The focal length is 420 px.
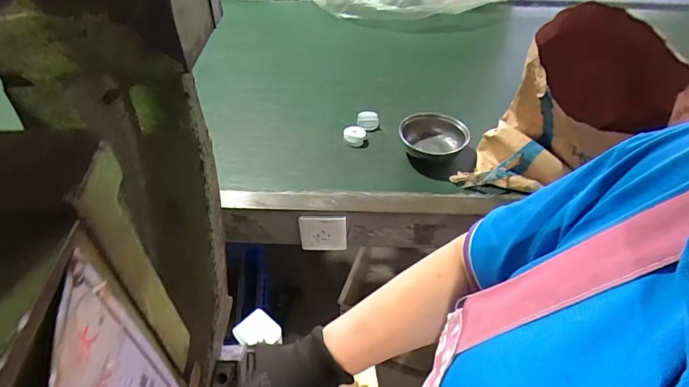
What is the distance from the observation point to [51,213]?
9.9 centimetres

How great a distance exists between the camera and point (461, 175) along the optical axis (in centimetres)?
84.8

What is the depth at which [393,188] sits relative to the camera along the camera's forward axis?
831 mm

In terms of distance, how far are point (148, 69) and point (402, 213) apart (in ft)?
2.219

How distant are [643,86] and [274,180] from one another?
721 millimetres

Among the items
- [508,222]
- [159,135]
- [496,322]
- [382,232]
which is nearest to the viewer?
[159,135]

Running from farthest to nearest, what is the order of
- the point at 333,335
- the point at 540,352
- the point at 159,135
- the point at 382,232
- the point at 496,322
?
the point at 382,232, the point at 333,335, the point at 496,322, the point at 540,352, the point at 159,135

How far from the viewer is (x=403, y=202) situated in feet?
2.626

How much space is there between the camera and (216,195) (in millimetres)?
198

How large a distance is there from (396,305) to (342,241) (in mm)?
426

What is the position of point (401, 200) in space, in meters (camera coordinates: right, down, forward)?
(0.108, 0.012, 0.809)

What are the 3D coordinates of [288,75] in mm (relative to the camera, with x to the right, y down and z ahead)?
(-170, -358, 1287)

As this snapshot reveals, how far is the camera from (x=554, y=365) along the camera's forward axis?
0.658ft

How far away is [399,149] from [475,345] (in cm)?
71.4

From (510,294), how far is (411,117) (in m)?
0.720

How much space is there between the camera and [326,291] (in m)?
1.676

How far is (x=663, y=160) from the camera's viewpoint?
0.237m

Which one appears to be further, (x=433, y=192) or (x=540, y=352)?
(x=433, y=192)

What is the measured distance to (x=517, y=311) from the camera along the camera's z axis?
0.234m

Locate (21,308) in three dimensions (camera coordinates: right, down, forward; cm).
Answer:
(-6.4, 2.3, 8.5)

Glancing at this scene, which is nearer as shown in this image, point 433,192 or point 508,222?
point 508,222

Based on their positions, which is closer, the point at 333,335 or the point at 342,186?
the point at 333,335

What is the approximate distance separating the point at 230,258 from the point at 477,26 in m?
1.089
